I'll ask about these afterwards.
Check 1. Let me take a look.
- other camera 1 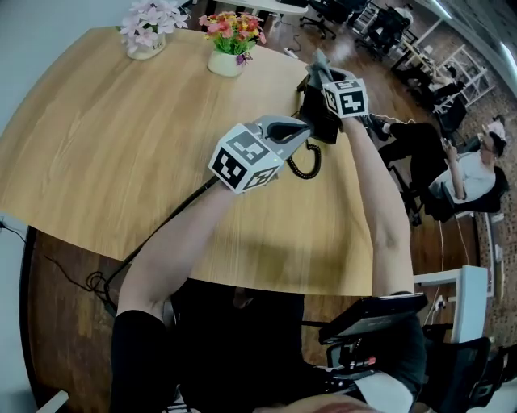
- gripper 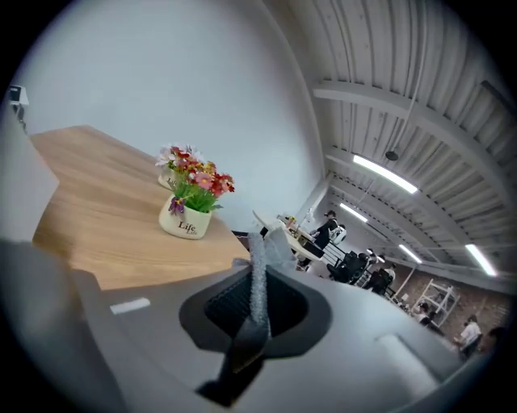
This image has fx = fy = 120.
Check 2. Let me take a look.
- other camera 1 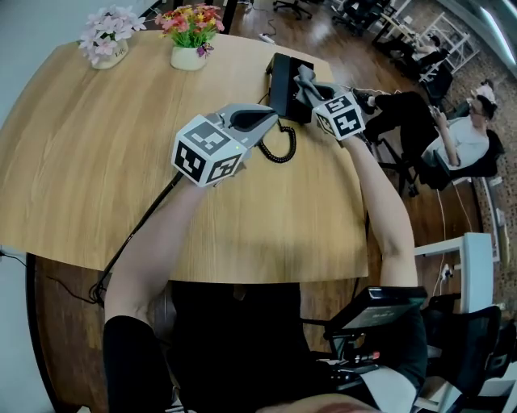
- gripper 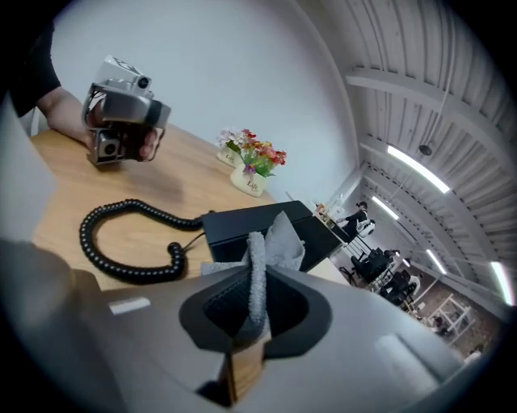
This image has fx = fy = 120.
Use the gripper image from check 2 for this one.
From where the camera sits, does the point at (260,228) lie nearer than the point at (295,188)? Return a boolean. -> True
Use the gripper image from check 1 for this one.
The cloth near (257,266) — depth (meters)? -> Approximately 0.09 m.
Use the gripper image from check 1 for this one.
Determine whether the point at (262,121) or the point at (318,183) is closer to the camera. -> The point at (262,121).
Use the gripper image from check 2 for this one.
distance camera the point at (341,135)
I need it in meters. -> Approximately 1.84 m.
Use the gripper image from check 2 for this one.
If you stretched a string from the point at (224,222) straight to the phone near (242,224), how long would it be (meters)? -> Approximately 0.02 m.
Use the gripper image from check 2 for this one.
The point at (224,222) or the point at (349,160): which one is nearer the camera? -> The point at (224,222).
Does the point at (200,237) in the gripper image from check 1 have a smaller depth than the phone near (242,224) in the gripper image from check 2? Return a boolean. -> False
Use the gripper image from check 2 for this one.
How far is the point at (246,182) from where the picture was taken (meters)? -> Approximately 0.39 m.
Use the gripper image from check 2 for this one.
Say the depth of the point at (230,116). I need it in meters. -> Approximately 1.00 m.
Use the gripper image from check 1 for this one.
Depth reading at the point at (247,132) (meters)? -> Approximately 1.26 m.
